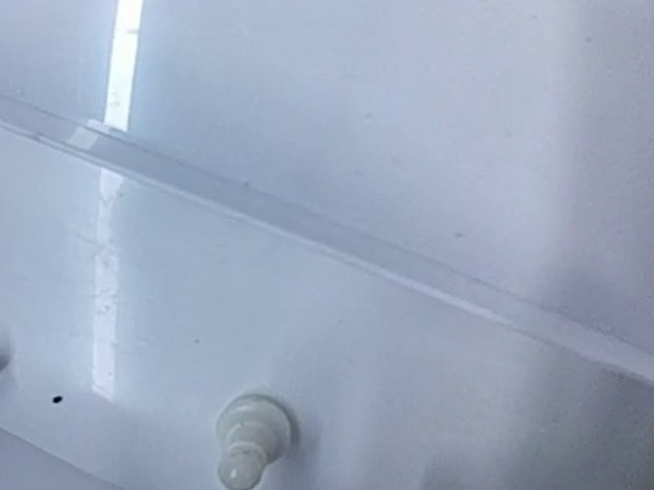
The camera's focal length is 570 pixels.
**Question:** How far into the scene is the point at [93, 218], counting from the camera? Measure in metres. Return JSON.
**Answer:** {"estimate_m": 0.114}

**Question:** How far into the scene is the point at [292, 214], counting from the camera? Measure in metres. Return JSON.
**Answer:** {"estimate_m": 0.112}

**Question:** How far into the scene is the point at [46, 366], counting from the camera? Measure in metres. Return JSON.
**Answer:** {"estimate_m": 0.119}

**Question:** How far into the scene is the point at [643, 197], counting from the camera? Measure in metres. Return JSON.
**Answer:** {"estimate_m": 0.111}

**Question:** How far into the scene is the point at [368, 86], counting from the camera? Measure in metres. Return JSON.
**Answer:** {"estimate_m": 0.109}

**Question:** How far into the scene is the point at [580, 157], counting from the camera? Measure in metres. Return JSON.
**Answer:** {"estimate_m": 0.110}

